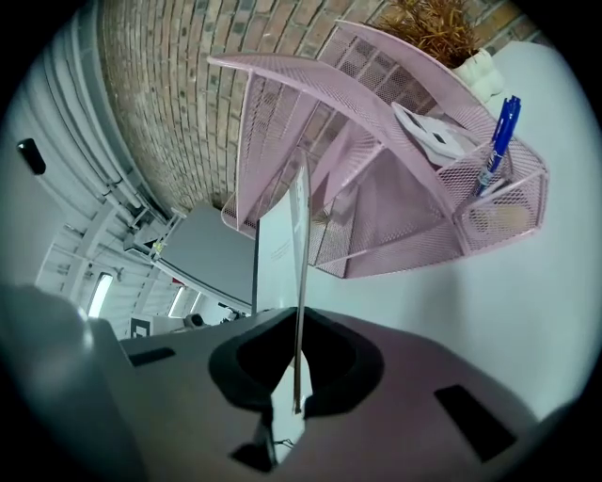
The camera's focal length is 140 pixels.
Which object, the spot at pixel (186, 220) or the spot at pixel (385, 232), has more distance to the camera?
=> spot at pixel (186, 220)
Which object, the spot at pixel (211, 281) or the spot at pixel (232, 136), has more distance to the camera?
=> spot at pixel (211, 281)
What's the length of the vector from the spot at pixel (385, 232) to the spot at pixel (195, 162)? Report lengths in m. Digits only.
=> 0.987
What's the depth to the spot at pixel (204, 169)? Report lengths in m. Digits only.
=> 0.710
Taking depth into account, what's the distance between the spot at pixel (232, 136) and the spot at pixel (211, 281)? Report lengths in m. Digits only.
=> 0.778
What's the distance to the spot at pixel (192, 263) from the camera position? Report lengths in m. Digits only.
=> 0.743
